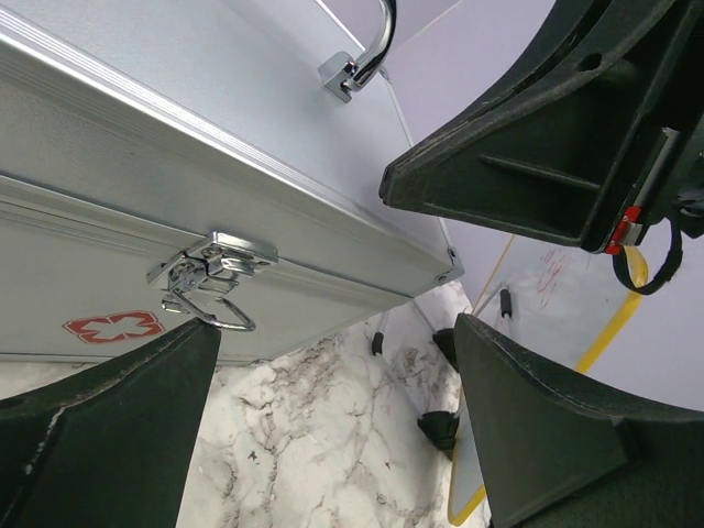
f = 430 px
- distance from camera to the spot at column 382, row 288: 8.9 in.
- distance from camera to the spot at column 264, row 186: 5.2 in.
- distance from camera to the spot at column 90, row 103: 3.6 in.
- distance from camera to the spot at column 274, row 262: 6.4 in.
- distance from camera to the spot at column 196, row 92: 4.6 in.
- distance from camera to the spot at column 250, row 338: 9.6 in.
